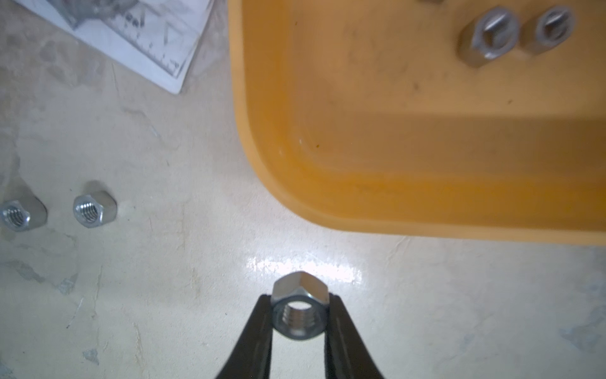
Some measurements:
Which would the camera see as farther away: the desktop at [163, 295] or the held nut at [299, 323]? The desktop
How far away from the viewer does the spot at pixel [48, 344] sit? A rough figure will do. ~8 in
In three-dimensional space, how far apart are the held nut at [299, 323] and the desktop at [163, 295]? A rough figure will do. ~6 in
Quick one: the spot at pixel [172, 318] nearer the lens than the spot at pixel [149, 22]? (Y/N) N
Can you tell how far the spot at pixel [529, 352] is from the camera? A rough figure will do. ~7 in
